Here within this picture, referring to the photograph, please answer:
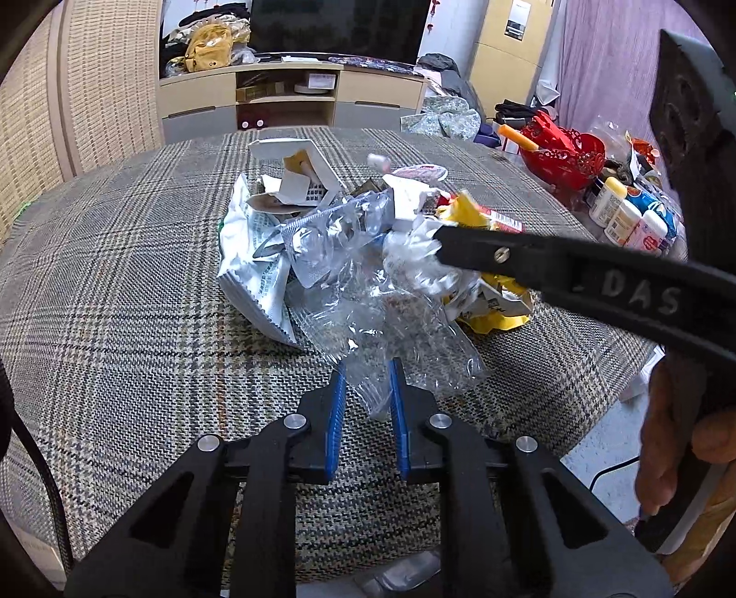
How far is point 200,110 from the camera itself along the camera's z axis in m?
0.977

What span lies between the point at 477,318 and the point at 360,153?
0.293 metres

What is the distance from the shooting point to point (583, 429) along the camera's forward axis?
142 millimetres

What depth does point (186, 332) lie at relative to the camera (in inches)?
5.81

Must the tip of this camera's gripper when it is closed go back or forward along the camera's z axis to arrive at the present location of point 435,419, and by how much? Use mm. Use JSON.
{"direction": "back", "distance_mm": 55}

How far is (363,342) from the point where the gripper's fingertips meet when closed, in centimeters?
1.6

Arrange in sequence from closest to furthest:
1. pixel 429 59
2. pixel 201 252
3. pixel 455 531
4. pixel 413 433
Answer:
pixel 455 531
pixel 413 433
pixel 201 252
pixel 429 59

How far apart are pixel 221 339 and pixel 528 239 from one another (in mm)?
161

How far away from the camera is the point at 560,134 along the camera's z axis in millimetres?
445

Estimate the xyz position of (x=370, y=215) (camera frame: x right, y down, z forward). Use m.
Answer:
(0.001, -0.040, 0.133)

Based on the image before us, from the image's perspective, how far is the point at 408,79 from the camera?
1175 millimetres

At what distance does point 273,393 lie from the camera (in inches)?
5.34

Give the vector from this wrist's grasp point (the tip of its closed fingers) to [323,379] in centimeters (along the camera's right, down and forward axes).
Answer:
(-2.4, 0.9, 1.6)

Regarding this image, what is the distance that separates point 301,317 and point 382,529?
0.390ft

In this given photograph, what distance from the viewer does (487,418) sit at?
144 mm

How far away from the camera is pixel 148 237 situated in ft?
0.637

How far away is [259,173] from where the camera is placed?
0.284m

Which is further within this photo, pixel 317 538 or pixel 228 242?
pixel 228 242

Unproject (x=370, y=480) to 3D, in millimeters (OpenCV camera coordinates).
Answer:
(1, 87, 115)

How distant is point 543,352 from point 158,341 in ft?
0.872

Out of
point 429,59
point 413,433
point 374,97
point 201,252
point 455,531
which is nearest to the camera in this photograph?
point 455,531

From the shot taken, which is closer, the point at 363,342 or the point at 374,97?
the point at 363,342

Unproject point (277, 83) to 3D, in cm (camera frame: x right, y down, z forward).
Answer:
(-47.7, -111.9, 112.2)

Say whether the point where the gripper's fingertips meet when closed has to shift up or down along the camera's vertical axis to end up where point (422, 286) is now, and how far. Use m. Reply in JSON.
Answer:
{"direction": "up", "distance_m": 0.040}

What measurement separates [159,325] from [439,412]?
0.170 metres

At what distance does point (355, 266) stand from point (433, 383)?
0.074 metres

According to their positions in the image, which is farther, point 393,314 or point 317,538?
point 393,314
